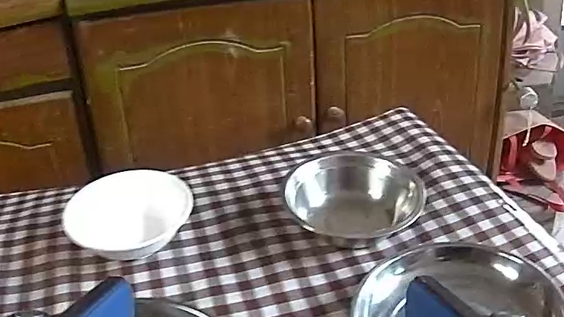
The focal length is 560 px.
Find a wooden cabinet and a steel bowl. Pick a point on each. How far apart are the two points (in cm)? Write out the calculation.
Wooden cabinet: pixel (199, 77), depth ≈ 88.5 cm
Steel bowl: pixel (353, 199), depth ≈ 69.0 cm
Gap across the image ≈ 28.5 cm
Depth gap = 88.5 - 69.0 = 19.5 cm
Total distance = sqrt(gap across the image^2 + depth gap^2) = sqrt(28.5^2 + 19.5^2) = 34.5 cm
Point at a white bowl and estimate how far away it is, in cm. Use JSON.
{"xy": [129, 210], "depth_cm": 67.4}
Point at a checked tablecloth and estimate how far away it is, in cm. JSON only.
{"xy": [274, 263], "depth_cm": 61.7}
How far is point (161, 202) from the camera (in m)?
0.669
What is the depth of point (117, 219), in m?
0.667
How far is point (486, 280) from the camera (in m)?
0.543
